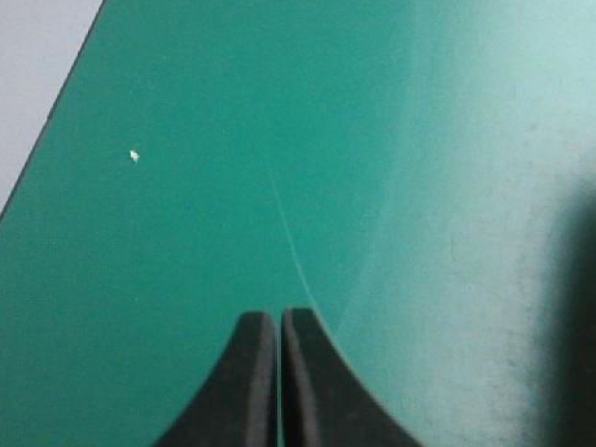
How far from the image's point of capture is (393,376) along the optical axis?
11.26 inches

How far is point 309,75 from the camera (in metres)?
0.343

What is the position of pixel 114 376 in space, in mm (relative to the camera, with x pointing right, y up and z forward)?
(-85, -71, 298)

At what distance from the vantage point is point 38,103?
357 millimetres

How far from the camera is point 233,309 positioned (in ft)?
0.994

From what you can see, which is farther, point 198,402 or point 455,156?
point 455,156

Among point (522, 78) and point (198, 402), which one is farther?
point (522, 78)

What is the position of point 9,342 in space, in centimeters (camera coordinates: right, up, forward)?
(-13.9, -5.8, 31.0)

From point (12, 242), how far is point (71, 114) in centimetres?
7.8

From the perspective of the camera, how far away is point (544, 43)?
0.335 metres

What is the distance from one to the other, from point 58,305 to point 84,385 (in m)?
0.042

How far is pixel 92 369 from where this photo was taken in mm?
300

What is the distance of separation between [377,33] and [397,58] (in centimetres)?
2.0

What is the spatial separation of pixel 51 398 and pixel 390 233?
17.5 centimetres

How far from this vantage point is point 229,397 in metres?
0.087

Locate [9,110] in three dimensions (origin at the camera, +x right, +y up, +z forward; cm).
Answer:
(-16.4, 6.4, 35.8)

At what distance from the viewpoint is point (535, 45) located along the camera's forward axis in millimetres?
335

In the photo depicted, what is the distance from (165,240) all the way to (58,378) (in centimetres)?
8.0

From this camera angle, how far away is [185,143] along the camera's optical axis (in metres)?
0.336

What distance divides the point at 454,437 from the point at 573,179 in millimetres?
131

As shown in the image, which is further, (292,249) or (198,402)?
(292,249)
